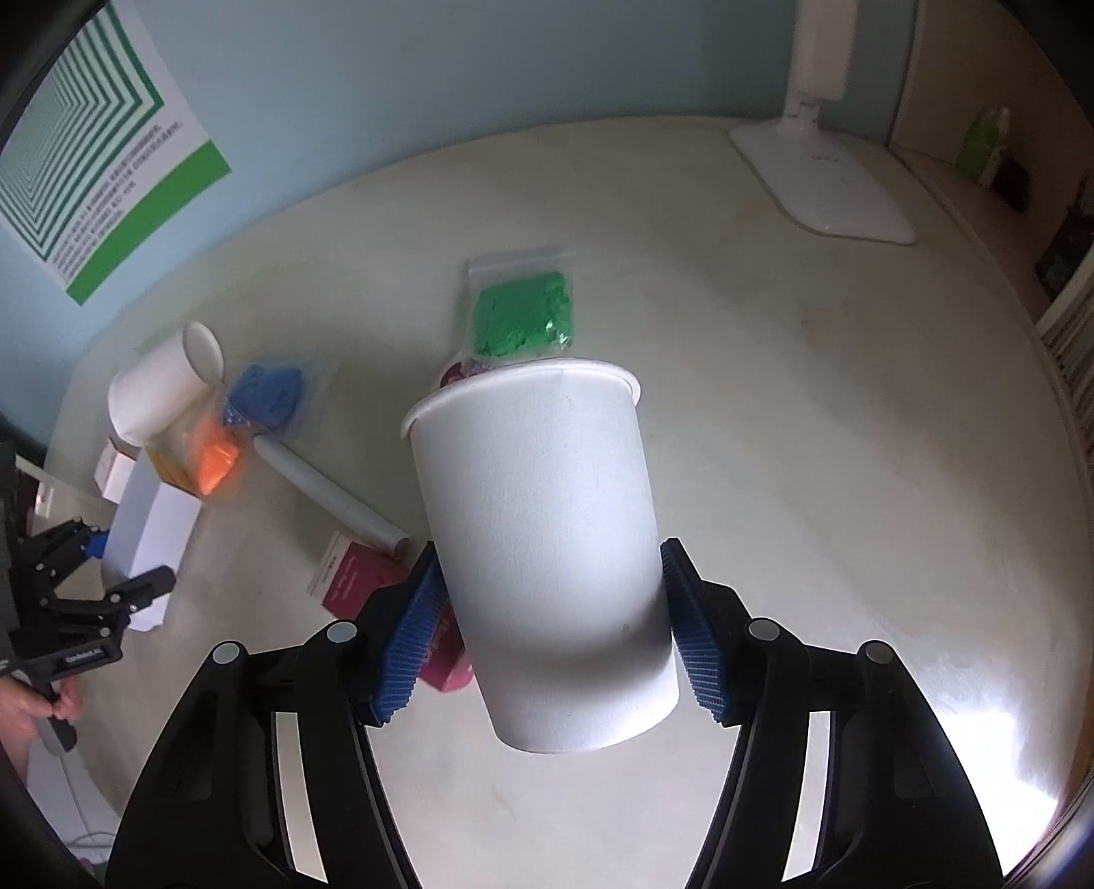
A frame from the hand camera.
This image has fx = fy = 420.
the upright white paper cup breadth (inches)	2.0
nearer to lens (the upright white paper cup / the green bag)	upright white paper cup
